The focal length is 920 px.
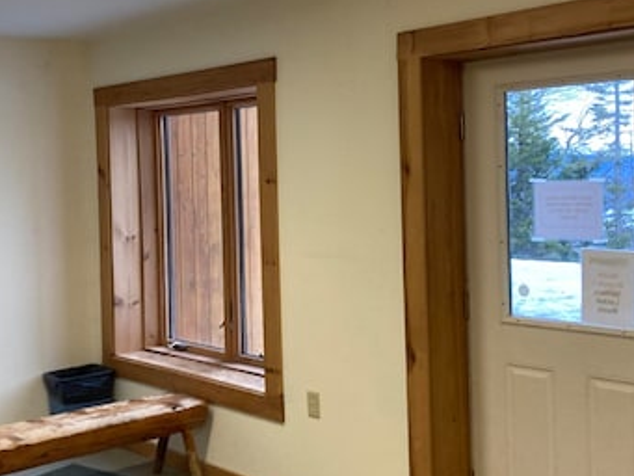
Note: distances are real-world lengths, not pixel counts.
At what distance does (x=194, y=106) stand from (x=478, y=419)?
7.40 ft

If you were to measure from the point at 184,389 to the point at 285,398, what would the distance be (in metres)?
0.74

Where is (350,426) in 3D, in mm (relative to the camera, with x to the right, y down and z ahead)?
(132, 776, 3863)

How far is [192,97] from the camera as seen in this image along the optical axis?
4.64 m

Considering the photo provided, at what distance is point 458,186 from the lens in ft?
11.8

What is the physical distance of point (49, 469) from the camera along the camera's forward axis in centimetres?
470

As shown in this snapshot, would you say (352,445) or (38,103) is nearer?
(352,445)

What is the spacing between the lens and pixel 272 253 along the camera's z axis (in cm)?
416

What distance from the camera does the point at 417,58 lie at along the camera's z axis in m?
3.45

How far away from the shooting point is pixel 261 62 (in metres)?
4.08

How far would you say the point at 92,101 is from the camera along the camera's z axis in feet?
16.8

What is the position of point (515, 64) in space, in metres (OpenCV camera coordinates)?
(0.72, -0.63, 3.42)

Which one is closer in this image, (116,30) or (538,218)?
(538,218)

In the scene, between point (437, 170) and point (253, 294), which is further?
point (253, 294)

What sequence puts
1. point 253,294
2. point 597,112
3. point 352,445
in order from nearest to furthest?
1. point 597,112
2. point 352,445
3. point 253,294

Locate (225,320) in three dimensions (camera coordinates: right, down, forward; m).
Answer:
(-0.48, 0.43, 4.79)

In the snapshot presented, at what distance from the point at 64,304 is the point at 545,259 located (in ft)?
9.51

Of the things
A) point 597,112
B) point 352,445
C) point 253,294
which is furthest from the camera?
point 253,294

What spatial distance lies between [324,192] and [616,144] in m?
1.20

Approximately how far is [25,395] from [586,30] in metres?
3.56

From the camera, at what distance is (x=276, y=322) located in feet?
13.6

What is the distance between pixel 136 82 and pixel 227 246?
0.99 m

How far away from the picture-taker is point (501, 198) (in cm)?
351
